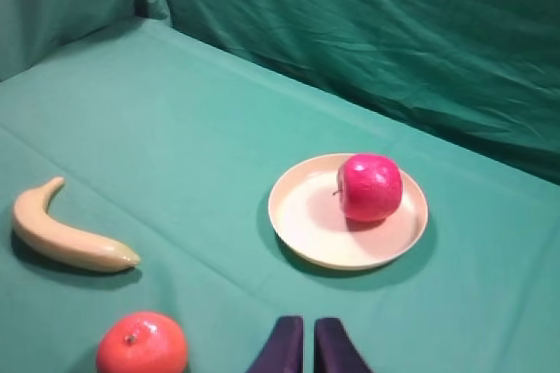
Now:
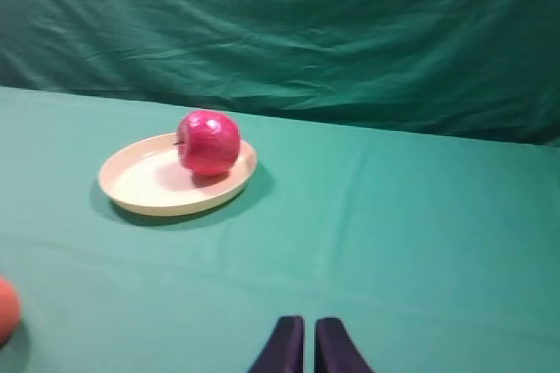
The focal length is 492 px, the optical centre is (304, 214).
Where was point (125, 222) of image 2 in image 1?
[285, 260]
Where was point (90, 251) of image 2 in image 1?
[250, 290]
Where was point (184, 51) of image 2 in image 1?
[374, 48]
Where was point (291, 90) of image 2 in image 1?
[482, 118]
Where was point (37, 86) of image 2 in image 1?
[223, 42]
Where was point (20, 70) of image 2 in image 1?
[209, 22]
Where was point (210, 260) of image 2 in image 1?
[358, 339]
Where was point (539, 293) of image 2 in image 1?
out of view
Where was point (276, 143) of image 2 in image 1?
[450, 187]
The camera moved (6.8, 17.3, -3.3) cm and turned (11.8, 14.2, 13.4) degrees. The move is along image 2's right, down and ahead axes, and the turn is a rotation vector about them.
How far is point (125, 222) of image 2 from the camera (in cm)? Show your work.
Same point in image 1: (285, 260)
Lens distortion: small
Corrected for the turn = (285, 260) rotated by (-11.8, -14.2, -13.4) degrees = (181, 388)
Parallax in y = 388 - 222 = 166 px
Pixels from centre = 388 - 214 = 174 px
Depth = (focal length × move down - pixels from centre × move ahead) / parallax = (492 × 17.3 - 174 × (-3.3)) / 166 = (8511.6 - (-574.2)) / 166 = 9085.8 / 166 = 54.7 cm
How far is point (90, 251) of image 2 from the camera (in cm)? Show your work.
Same point in image 1: (250, 290)
Lens distortion: small
Corrected for the turn = (250, 290) rotated by (-11.8, -14.2, -13.4) degrees = (149, 434)
Parallax in y = 434 - 251 = 183 px
Pixels from centre = 434 - 214 = 220 px
Depth = (focal length × move down - pixels from centre × move ahead) / parallax = (492 × 17.3 - 220 × (-3.3)) / 183 = (8511.6 - (-726)) / 183 = 9237.6 / 183 = 50.5 cm
